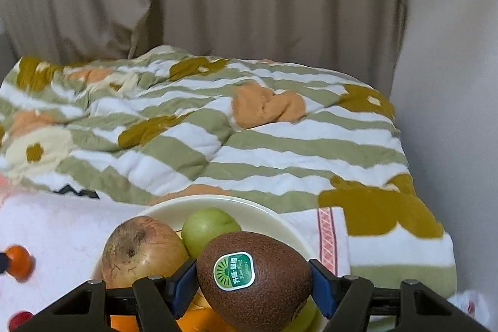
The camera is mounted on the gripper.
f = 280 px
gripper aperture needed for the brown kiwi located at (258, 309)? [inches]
2.1 in.
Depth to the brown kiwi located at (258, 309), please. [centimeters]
11.0 cm.
